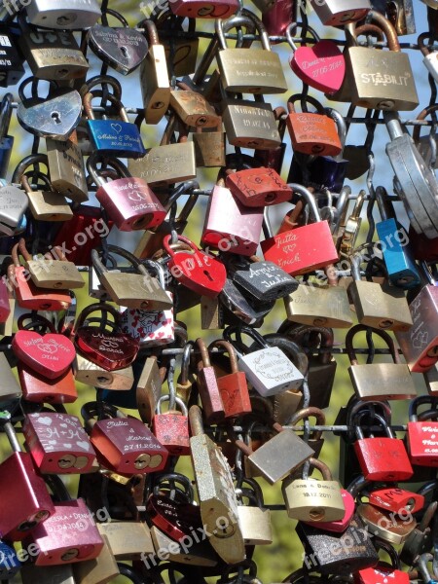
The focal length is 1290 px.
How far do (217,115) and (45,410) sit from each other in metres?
0.75

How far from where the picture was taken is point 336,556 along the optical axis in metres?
2.54

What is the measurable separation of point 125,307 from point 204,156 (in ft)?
1.41

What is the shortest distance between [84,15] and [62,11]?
53mm

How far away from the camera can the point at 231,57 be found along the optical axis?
2.79 metres

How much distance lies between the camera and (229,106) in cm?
276

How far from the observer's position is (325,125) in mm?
2830

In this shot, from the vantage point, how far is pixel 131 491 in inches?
101

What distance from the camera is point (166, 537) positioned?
8.07ft

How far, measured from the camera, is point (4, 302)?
7.86 ft

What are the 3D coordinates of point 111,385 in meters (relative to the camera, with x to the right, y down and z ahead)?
(-0.21, 0.18, 2.49)

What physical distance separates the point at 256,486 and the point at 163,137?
2.56ft

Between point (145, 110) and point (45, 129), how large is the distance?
1.00 feet

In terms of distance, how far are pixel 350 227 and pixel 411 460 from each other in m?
0.55

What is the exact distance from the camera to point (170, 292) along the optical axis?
106 inches

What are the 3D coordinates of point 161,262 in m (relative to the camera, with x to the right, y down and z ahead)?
(-0.12, -0.06, 2.67)

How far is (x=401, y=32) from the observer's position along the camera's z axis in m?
3.09

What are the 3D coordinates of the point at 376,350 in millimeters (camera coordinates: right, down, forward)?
(352, 132, 2889)
